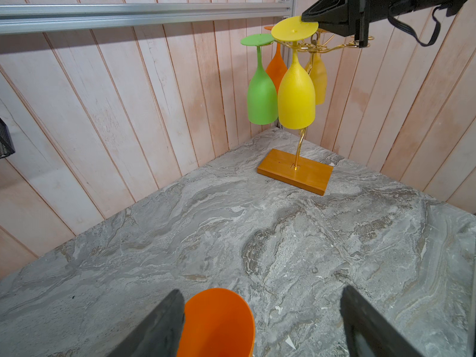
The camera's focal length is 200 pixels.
Relative to the end effector, the orange cup falls on the left.
The orange cup lies ahead of the gripper tips, along the gripper axis, by 83 millimetres.
In the tool frame, the up-or-down offset from the tool line to the orange cup is 176 millimetres down.
